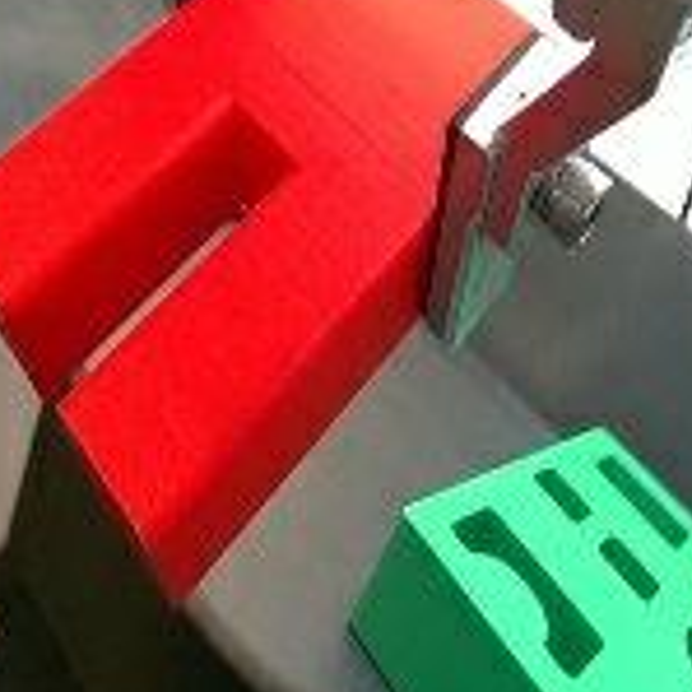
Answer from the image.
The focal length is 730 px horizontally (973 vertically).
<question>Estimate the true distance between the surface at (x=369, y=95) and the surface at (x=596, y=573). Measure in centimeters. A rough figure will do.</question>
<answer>The distance is about 26 cm.</answer>
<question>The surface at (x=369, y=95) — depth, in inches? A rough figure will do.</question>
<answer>Approximately 5 in.</answer>
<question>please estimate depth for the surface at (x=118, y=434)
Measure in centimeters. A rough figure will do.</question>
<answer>It's 10 cm away.</answer>
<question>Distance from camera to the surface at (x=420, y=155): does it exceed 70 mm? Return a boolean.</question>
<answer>true</answer>
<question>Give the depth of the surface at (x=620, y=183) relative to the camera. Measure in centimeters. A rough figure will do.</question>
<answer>Close to 55 cm.</answer>
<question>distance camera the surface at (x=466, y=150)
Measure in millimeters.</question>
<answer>114 mm from the camera.</answer>
